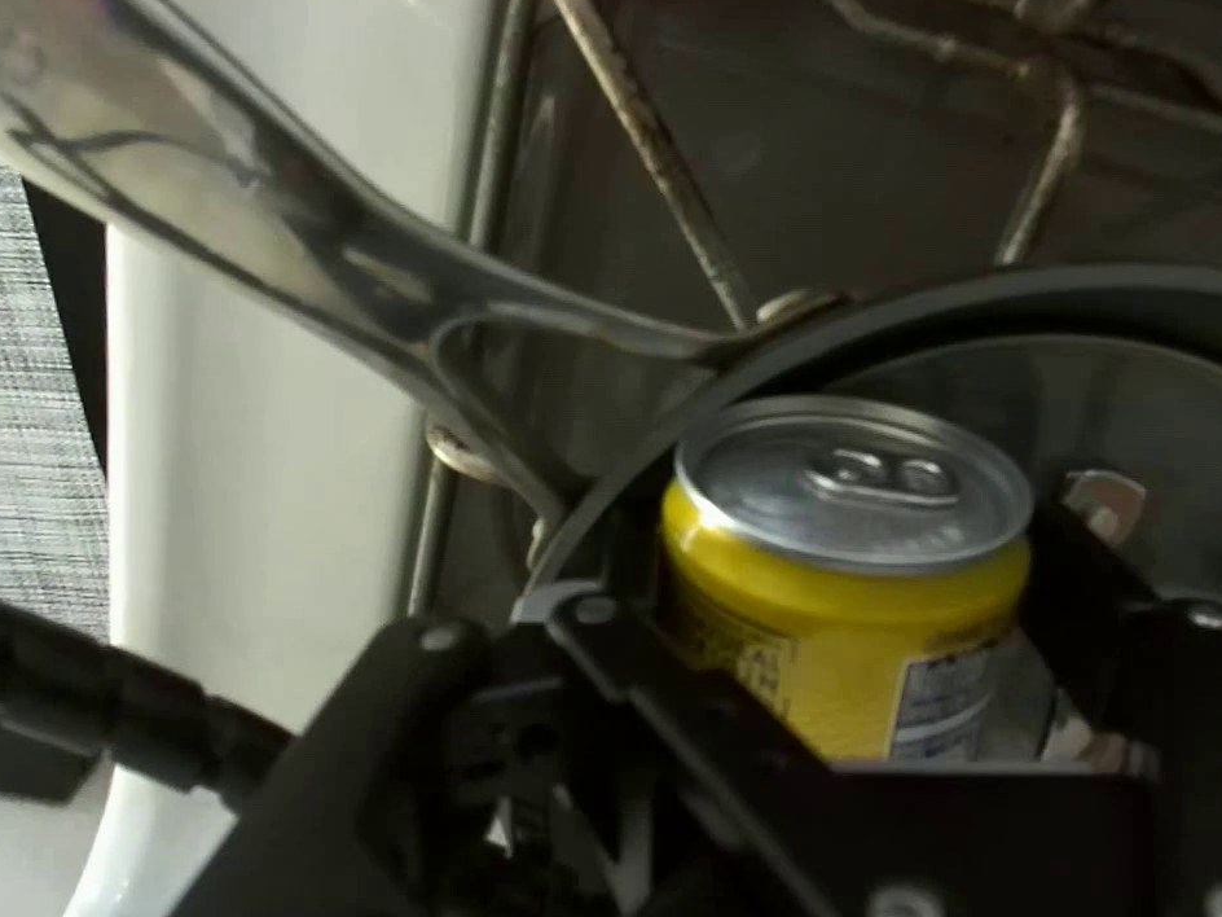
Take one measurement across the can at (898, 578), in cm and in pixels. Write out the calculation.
True size ≈ 5.1 cm
Edge pixels: (676, 602), (1031, 564)
Size in the image = sqrt((1031 - 676)^2 + (602 - 564)^2) = 357 px
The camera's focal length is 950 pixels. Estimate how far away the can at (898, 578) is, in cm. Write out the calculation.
Depth = focal length * true size / size in the image = 950 * 5.1 / 357 = 13.6 cm
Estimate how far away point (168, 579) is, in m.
0.247
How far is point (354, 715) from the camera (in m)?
0.099
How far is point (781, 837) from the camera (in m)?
0.075
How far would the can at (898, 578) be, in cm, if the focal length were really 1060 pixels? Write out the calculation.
Depth = focal length * true size / size in the image = 1060 * 5.1 / 357 = 15.1 cm
